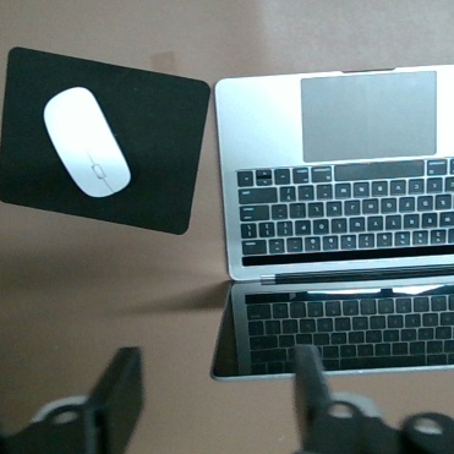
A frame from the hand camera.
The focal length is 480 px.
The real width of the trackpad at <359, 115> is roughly 8.2 centimeters.
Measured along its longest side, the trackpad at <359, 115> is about 13.2 centimeters.
